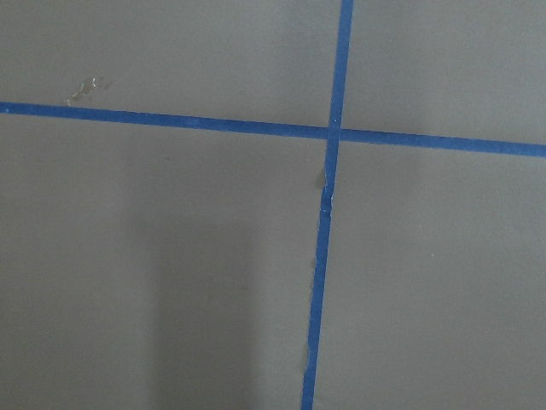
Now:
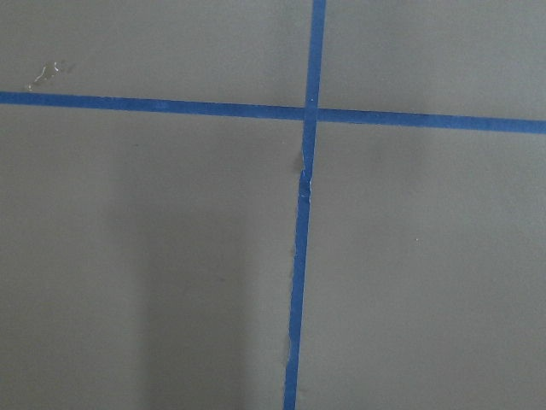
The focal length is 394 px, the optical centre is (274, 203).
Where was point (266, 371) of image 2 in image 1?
[285, 378]
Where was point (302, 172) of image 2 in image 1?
[324, 188]
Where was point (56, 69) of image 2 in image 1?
[94, 85]
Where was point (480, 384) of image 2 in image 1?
[491, 396]
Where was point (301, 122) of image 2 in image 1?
[325, 141]
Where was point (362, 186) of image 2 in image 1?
[381, 203]
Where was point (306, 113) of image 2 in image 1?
[330, 132]
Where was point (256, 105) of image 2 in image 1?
[282, 124]
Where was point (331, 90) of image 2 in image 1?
[353, 112]
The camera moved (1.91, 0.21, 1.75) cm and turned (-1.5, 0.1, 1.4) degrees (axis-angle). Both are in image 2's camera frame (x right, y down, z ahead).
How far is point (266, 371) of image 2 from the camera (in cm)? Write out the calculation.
In image 1: (285, 378)
Lens distortion: small
With the camera's turn undone = (285, 378) rotated by (1.5, -0.1, -1.4) degrees = (288, 365)
Parallax in x = 288 - 266 = 22 px
Pixels from centre = 288 - 274 = 14 px
Depth = (focal length · move right - pixels from centre · move ahead) / parallax = (394 · 1.91 - 14 · 1.75) / 22 = (752.54 - 24.5) / 22 = 728.04 / 22 = 33.1 cm
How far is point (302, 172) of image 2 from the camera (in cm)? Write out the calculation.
In image 1: (324, 188)
Lens distortion: small
With the camera's turn undone = (324, 188) rotated by (1.5, -0.1, -1.4) degrees = (323, 176)
Parallax in x = 323 - 302 = 21 px
Pixels from centre = 323 - 274 = 49 px
Depth = (focal length · move right - pixels from centre · move ahead) / parallax = (394 · 1.91 - 49 · 1.75) / 21 = (752.54 - 85.75) / 21 = 666.79 / 21 = 31.8 cm
